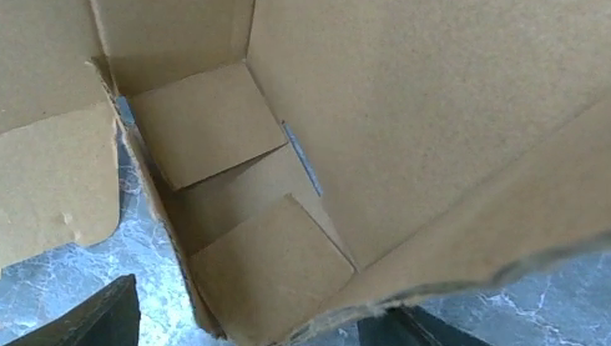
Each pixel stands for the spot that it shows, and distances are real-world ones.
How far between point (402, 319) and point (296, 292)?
0.074 meters

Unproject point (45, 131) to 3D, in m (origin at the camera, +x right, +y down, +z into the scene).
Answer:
(-0.093, -0.015, 0.187)

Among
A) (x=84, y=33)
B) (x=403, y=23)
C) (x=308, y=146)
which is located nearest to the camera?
(x=403, y=23)

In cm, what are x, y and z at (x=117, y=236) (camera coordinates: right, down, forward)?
(-6.9, 2.3, 19.2)

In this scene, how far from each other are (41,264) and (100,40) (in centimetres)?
8.9

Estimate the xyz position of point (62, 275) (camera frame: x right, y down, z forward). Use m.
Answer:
(-0.090, 0.038, 0.190)

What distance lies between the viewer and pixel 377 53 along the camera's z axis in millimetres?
130

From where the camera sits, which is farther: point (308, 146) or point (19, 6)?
point (308, 146)

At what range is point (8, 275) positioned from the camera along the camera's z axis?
0.630 feet

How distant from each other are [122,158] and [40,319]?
67 mm

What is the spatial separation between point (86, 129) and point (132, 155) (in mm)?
20

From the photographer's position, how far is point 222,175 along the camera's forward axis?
0.624ft

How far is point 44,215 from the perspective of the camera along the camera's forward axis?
7.34 inches

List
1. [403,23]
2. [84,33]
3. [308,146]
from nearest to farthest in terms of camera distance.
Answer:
1. [403,23]
2. [84,33]
3. [308,146]

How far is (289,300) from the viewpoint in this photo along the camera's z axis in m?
0.177

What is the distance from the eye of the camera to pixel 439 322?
0.349 feet

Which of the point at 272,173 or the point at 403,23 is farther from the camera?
the point at 272,173

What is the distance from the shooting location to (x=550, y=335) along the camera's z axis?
17.1 cm

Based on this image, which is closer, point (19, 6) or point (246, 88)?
point (19, 6)

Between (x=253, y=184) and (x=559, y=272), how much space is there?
103mm

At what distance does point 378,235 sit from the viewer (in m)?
0.163

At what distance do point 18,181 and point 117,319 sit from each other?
9.5cm

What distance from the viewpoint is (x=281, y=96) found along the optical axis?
0.185m
